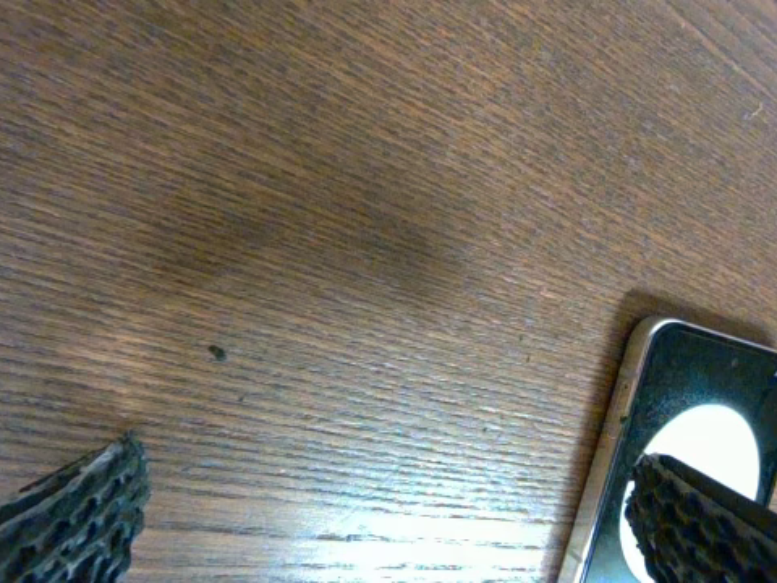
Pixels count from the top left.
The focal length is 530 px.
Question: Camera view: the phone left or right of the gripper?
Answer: Looks like right.

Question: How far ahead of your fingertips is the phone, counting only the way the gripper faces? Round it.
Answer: It's 5 cm.

